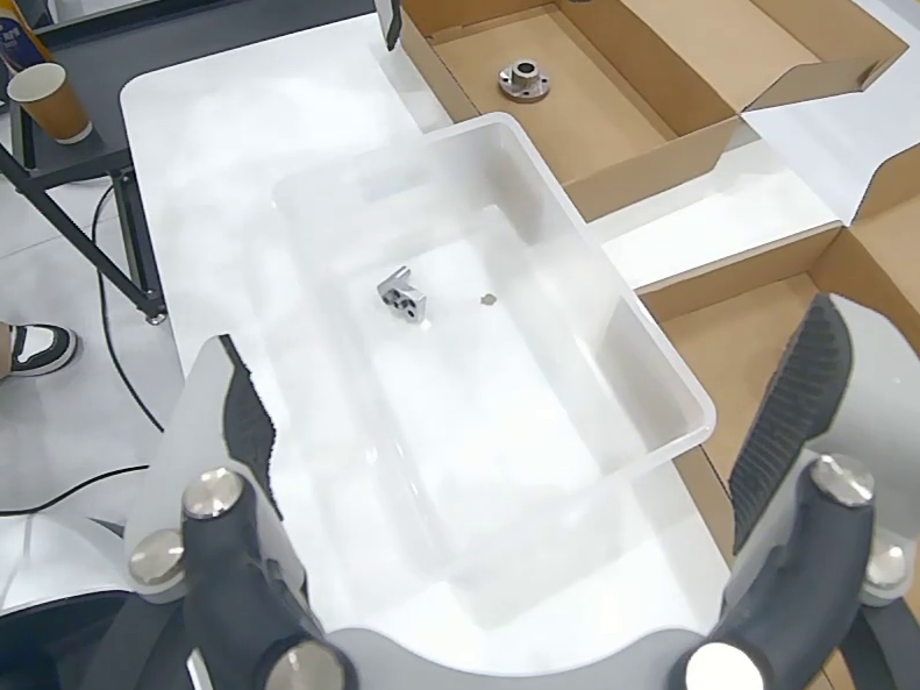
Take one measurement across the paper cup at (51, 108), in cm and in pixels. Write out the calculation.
True size: about 11.6 cm
Opposite edges: (27, 67), (72, 144)
Size in the image = sqrt((72 - 27)^2 + (144 - 67)^2) = 89 px
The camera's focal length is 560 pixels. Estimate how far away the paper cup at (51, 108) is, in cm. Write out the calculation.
Distance = focal length * true size / size in the image = 560 * 11.6 / 89 = 73.0 cm
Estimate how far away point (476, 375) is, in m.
0.436
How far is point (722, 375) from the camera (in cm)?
44.1
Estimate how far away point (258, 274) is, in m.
0.466
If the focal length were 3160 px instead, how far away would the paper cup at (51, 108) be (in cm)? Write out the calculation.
Distance = focal length * true size / size in the image = 3160 * 11.6 / 89 = 411.9 cm
